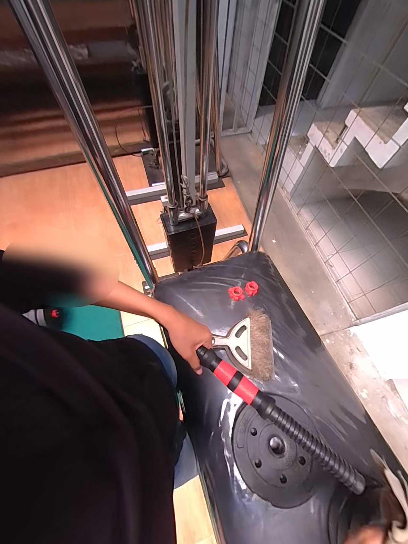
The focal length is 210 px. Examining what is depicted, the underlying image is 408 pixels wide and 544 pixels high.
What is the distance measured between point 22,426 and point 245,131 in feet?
7.286

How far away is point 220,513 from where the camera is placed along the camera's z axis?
44.9 cm

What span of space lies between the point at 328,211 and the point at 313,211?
0.689 ft

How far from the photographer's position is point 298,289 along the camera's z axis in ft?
4.330

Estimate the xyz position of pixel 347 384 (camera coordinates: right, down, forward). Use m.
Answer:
(0.376, 0.295, 0.551)

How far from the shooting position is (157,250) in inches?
56.08

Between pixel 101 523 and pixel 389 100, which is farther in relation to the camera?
pixel 389 100

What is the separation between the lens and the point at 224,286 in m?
0.697

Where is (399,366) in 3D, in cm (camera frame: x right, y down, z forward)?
(93.2, 45.2, 100.0)

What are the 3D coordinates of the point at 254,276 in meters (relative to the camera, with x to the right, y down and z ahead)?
(0.176, 0.016, 0.723)

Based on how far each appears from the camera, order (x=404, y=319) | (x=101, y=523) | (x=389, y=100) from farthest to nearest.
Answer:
1. (x=389, y=100)
2. (x=404, y=319)
3. (x=101, y=523)

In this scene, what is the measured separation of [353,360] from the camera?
1.120 metres

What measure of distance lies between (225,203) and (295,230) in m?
0.574

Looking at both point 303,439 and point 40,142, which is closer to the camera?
point 303,439

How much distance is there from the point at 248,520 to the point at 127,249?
1332 millimetres

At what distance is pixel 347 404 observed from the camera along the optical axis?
20.91 inches

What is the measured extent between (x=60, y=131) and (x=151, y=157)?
2.660ft

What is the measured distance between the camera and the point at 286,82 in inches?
17.27

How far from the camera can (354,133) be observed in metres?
1.149

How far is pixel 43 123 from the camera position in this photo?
1810 mm

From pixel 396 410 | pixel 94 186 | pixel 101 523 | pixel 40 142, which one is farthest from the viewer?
pixel 40 142

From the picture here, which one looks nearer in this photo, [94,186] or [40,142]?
[94,186]

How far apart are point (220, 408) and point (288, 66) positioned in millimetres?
779
